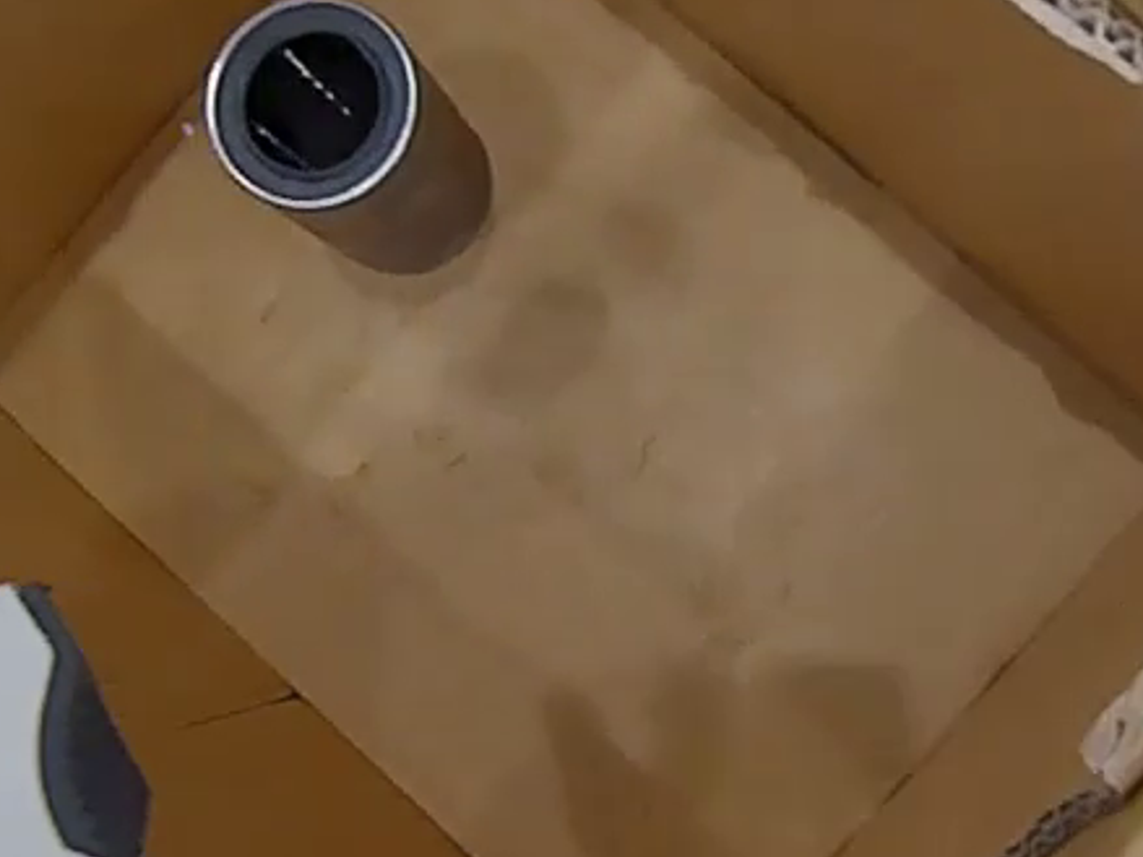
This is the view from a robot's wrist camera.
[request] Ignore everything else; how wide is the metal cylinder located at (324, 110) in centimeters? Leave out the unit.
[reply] 4.7
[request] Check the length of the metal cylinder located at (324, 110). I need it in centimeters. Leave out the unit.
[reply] 7.7
